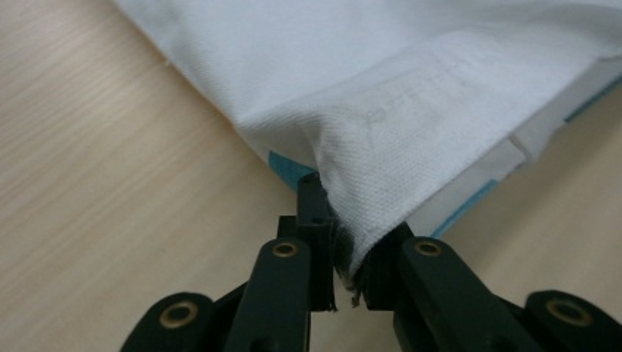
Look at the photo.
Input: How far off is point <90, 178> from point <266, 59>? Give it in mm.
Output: 111 millimeters
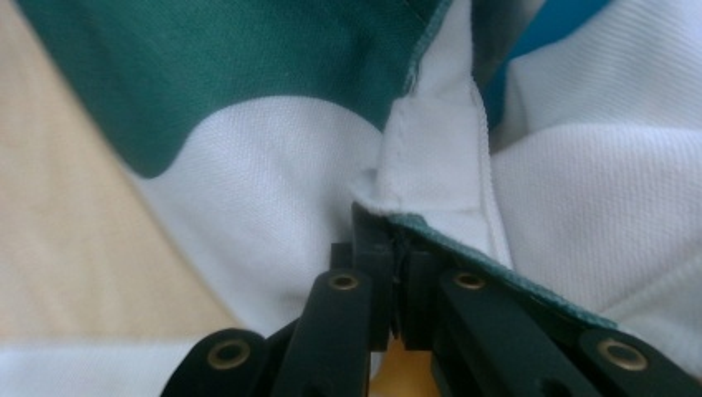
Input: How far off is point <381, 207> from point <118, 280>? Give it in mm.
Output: 108 millimeters
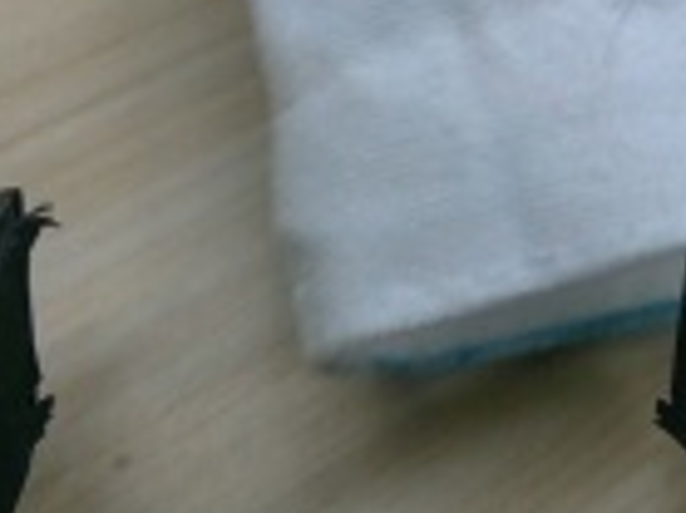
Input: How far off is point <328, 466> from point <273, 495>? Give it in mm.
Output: 7 millimeters
